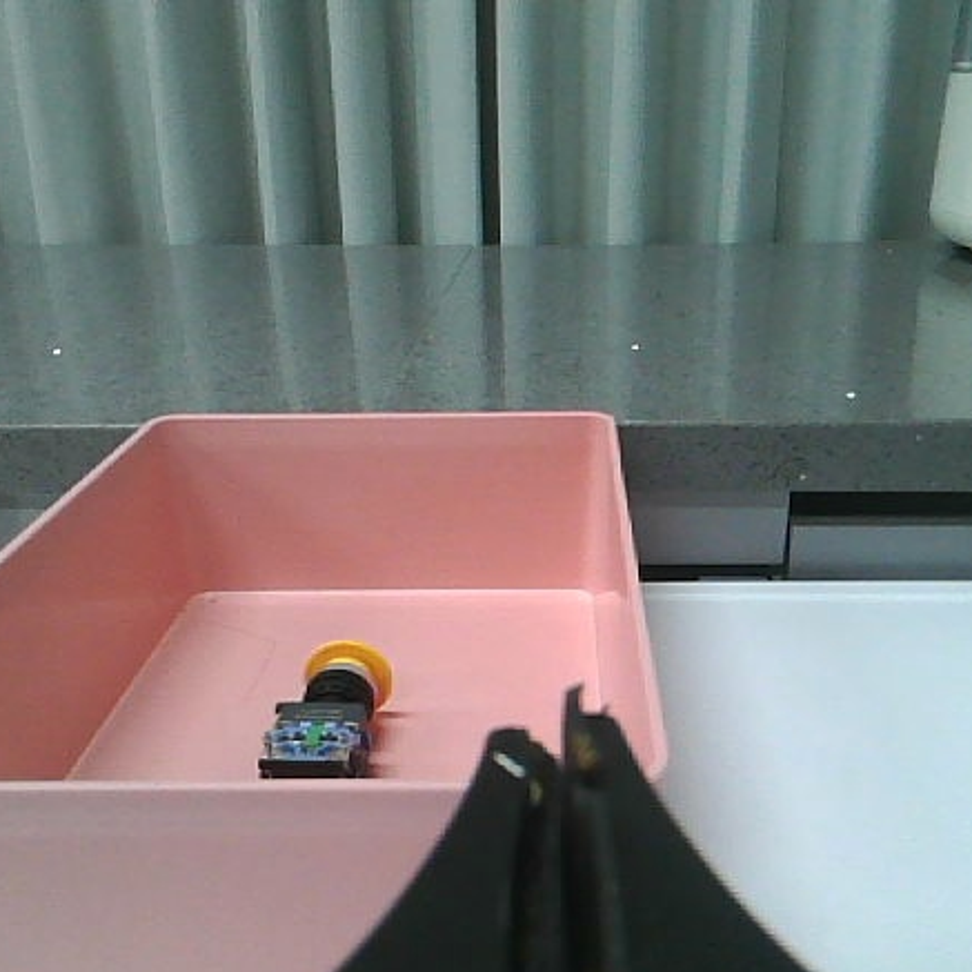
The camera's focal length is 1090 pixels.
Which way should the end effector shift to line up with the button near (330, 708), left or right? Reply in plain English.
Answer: With the gripper as reference, the button near (330, 708) sits to the left.
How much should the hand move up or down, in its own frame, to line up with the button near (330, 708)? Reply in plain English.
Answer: For the arm to point straight at the button near (330, 708), its up/down shift in the gripper frame is 15.6 cm down.
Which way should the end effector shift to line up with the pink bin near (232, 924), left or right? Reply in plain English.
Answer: With the gripper as reference, the pink bin near (232, 924) sits to the left.
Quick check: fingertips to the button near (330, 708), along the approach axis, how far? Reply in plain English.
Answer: Along the gripper's pointing direction, the button near (330, 708) lies ahead of the fingertips by 28.1 cm.
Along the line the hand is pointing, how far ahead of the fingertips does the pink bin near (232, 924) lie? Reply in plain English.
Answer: The fingertips would draw even with the pink bin near (232, 924) after a forward move of 14.3 cm.
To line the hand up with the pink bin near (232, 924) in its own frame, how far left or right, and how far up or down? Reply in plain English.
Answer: The in-plane displacement from the gripper axis to the pink bin near (232, 924) amounts to 8.7 cm left and 14.1 cm down.
